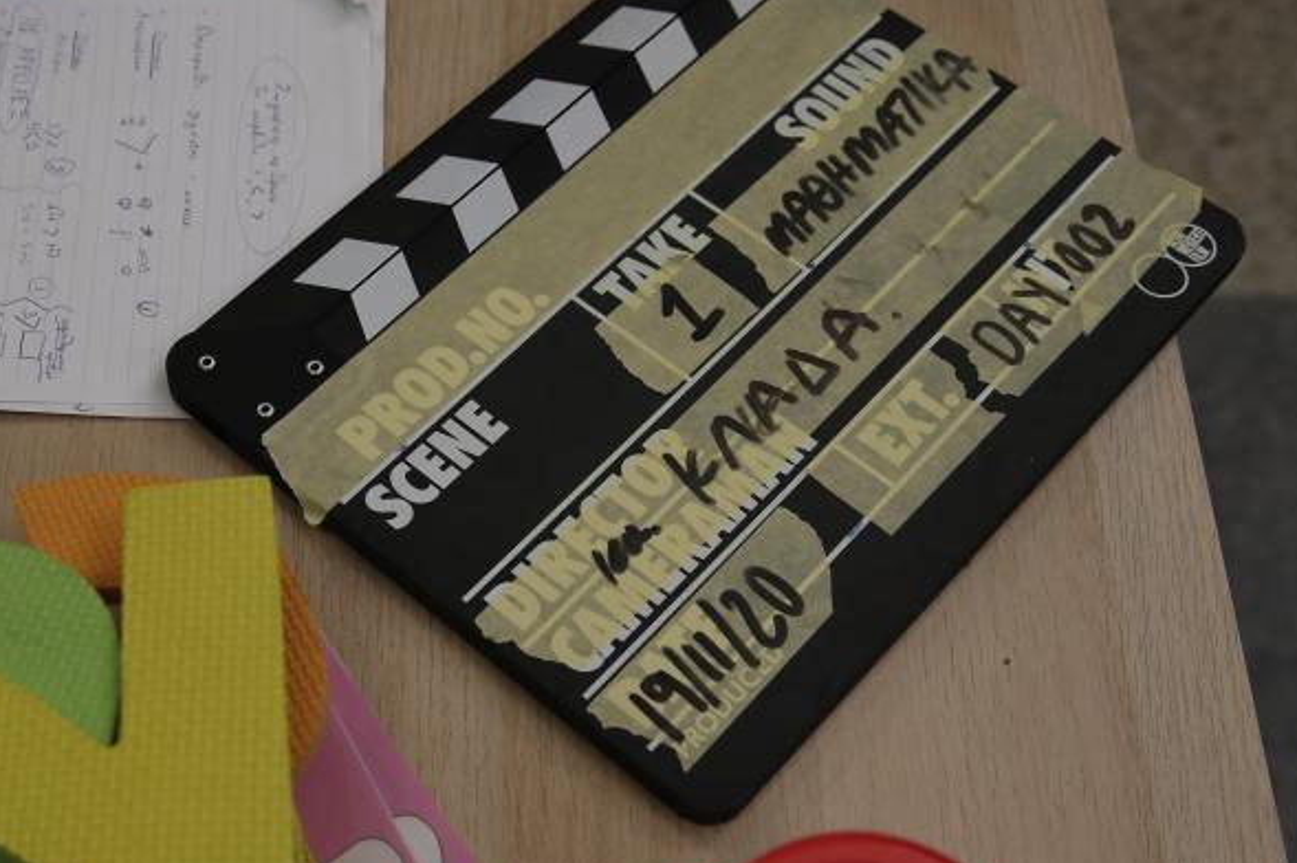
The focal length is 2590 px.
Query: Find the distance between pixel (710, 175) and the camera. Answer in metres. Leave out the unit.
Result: 0.972
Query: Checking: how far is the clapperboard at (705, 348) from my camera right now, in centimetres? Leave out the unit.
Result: 92.8
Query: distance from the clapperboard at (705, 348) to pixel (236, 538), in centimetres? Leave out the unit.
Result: 20.9
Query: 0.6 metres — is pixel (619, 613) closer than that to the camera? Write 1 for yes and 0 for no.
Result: 0
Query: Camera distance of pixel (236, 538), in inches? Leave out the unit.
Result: 32.1
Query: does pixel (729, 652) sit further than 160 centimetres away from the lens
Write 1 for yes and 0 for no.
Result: 0
